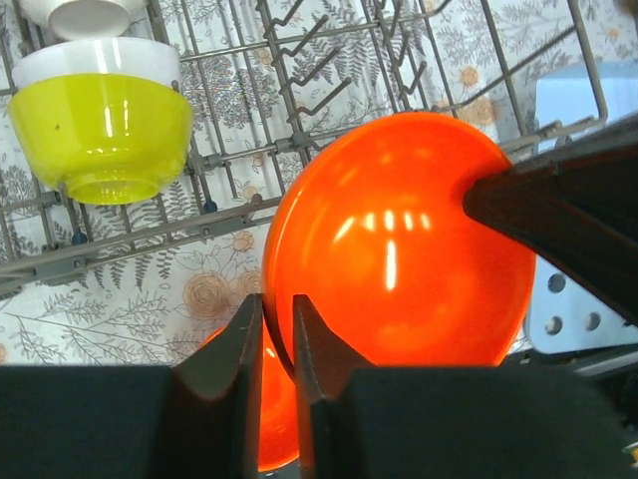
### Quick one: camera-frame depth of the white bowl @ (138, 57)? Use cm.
The depth is 26.4 cm.

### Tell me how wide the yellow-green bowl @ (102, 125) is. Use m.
0.098 m

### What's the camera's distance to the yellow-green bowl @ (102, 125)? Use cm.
23.9 cm or so.

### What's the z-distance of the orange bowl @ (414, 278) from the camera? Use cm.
That's 18.4 cm.

